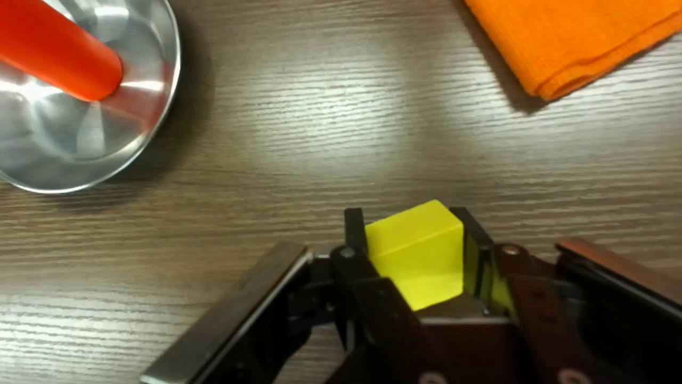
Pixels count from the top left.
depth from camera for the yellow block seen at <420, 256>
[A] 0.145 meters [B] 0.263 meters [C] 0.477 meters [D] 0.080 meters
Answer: [A] 0.145 meters
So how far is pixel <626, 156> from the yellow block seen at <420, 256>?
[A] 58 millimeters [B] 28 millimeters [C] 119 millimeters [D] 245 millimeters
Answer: [C] 119 millimeters
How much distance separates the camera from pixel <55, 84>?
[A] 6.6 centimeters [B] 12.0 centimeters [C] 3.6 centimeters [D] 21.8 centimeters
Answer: [D] 21.8 centimeters
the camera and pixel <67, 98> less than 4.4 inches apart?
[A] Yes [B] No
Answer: [B] No
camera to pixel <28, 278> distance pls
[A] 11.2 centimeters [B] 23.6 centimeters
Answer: [B] 23.6 centimeters
